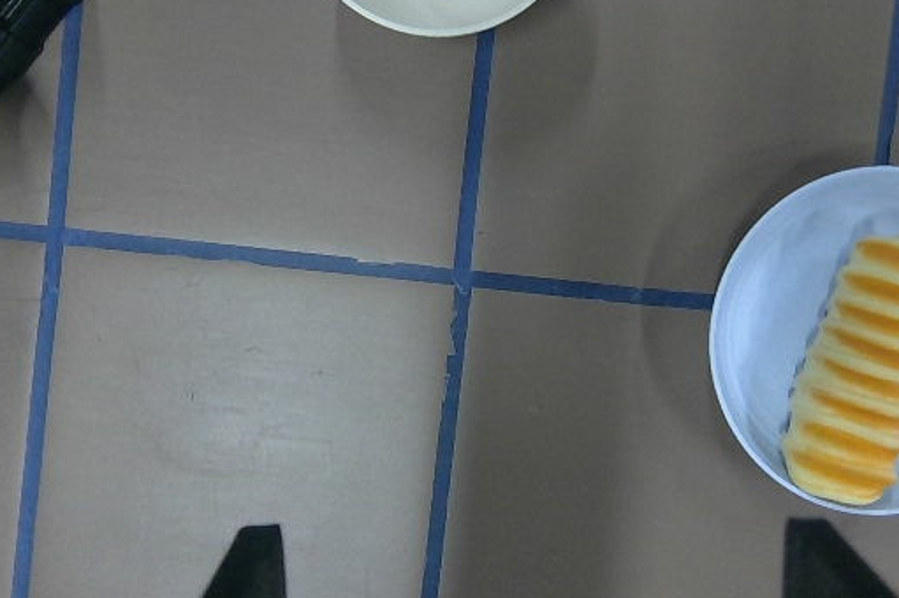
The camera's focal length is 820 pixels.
If the end effector travels 200 millimeters straight along where it's pointed, does it stop short of the bread?
(A) Yes
(B) No
Answer: (A)
What's the approach-axis offset to the plate at 771,294 from the fingertips?
(A) 171 millimeters
(B) 47 millimeters
(C) 90 millimeters
(D) 328 millimeters
Answer: (D)
Is the bread left or right of the robot hand?
(A) left
(B) right
Answer: (B)
Is the gripper currently to the right of the plate at 771,294, so that it must move left?
(A) Yes
(B) No
Answer: (B)
